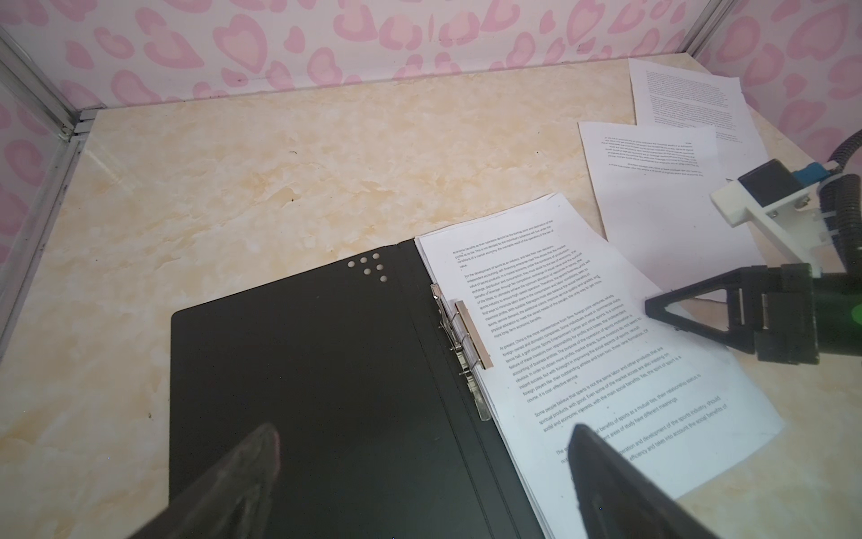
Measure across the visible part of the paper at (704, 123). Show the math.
True span ~ 21.1 cm
Opposite edges: (635, 110), (758, 133)
Span in pixels = sqrt((758 - 635)**2 + (133 - 110)**2) = 125 px
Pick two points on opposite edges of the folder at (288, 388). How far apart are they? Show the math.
True span ~ 28.7 cm
Opposite edges: (170, 388), (477, 388)
Span in pixels = 477 - 170 = 307 px
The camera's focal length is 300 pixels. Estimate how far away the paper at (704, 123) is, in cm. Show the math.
Depth = focal length * true span / span in pixels = 300 * 21.1 / 125 = 50.6 cm
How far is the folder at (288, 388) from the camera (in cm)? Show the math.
Depth = focal length * true span / span in pixels = 300 * 28.7 / 307 = 28.0 cm
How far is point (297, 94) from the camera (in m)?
0.504
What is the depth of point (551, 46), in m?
0.602
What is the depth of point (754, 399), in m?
0.304
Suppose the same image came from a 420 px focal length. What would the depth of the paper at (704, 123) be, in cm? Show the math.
Depth = focal length * true span / span in pixels = 420 * 21.1 / 125 = 70.9 cm
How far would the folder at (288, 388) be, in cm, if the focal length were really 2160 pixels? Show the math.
Depth = focal length * true span / span in pixels = 2160 * 28.7 / 307 = 201.9 cm
